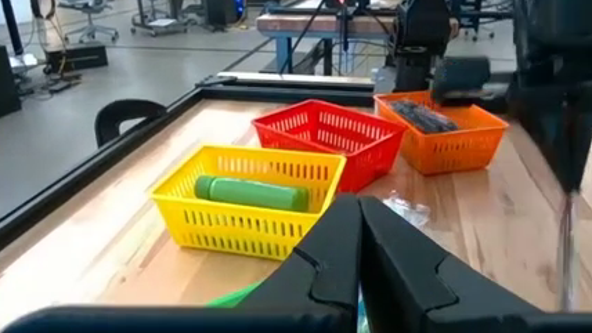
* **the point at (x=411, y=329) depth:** 6.4 cm
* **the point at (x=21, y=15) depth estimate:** 388.7 cm
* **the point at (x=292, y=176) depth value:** 45.3 cm
